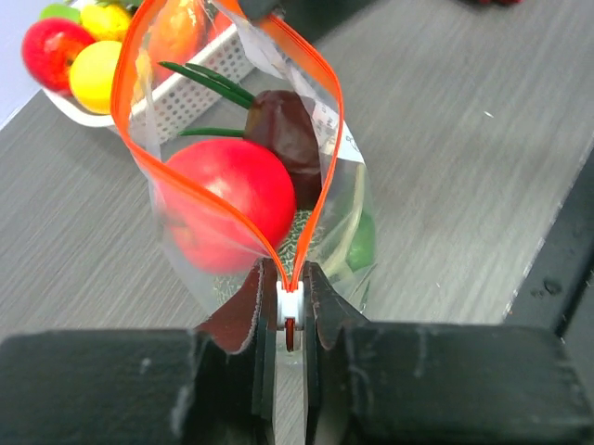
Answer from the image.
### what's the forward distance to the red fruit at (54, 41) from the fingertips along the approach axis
11.9 in

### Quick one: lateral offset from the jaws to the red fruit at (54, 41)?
left by 9.6 in

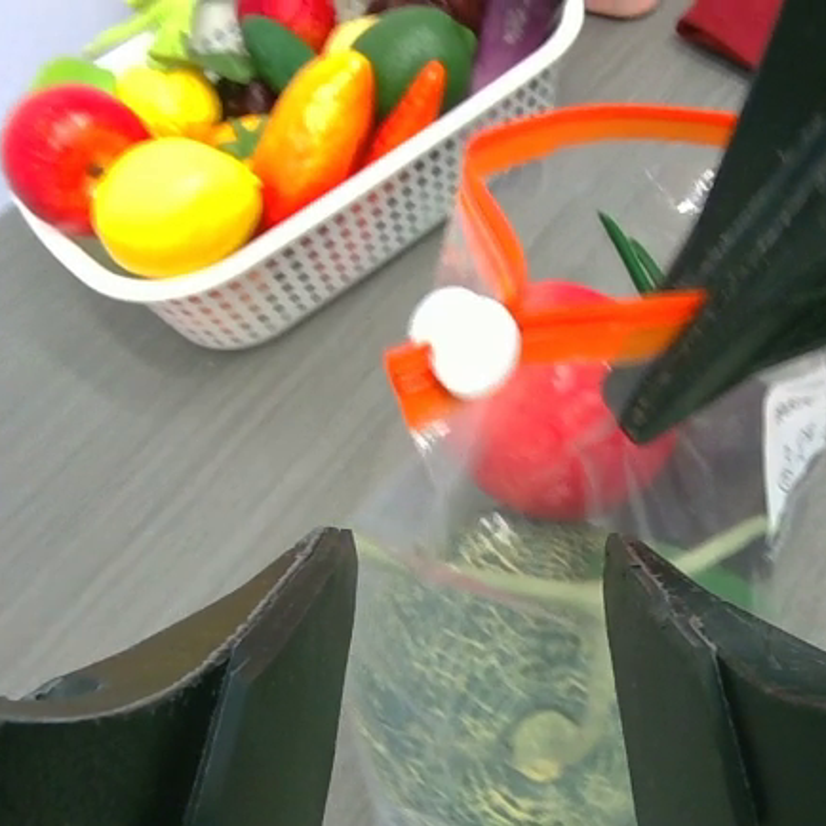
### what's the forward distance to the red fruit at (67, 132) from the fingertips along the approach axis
11.7 in

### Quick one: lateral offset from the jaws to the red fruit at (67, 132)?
left by 8.5 in

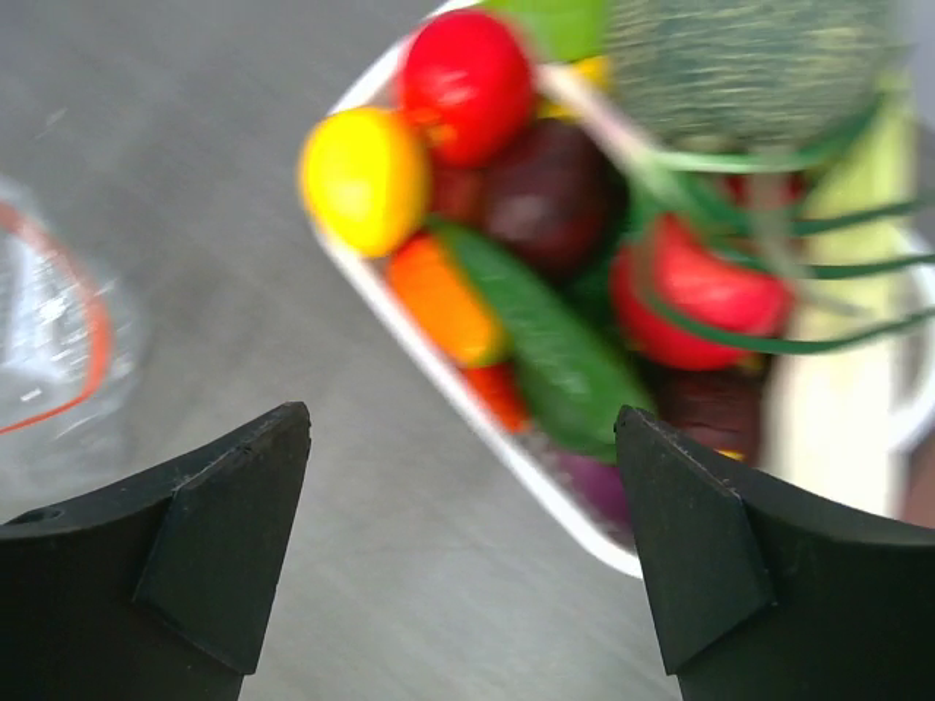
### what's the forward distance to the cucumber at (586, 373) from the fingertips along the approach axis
2.9 in

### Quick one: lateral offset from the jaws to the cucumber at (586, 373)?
right by 2.1 in

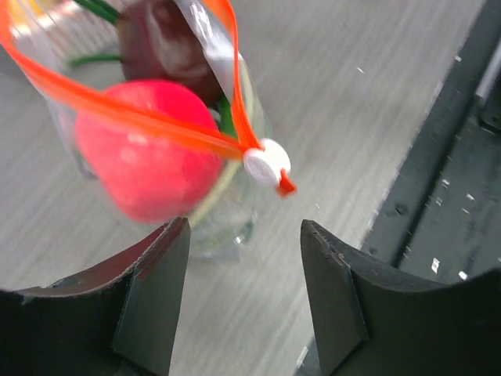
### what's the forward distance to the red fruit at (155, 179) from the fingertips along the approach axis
0.8 in

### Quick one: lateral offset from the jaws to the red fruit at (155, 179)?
left by 1.8 in

